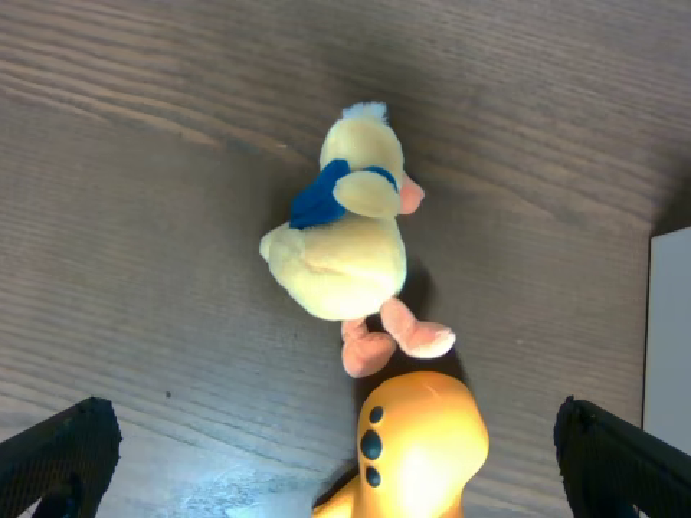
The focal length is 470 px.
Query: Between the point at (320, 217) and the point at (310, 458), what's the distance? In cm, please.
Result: The distance is about 14.1 cm.
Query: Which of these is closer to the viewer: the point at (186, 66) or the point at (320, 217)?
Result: The point at (320, 217) is in front.
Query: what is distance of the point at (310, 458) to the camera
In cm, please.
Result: 27.1 cm from the camera.
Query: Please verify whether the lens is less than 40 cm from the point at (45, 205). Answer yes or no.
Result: yes
